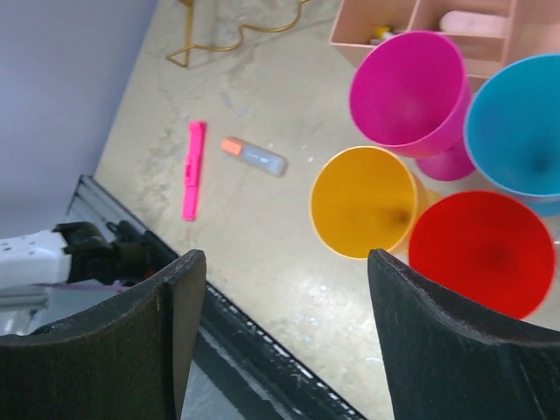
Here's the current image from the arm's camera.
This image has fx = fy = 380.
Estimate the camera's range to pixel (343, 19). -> It's 15.8 inches away.
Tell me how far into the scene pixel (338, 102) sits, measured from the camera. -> Depth: 19.1 inches.
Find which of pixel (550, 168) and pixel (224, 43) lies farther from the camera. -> Farther: pixel (224, 43)
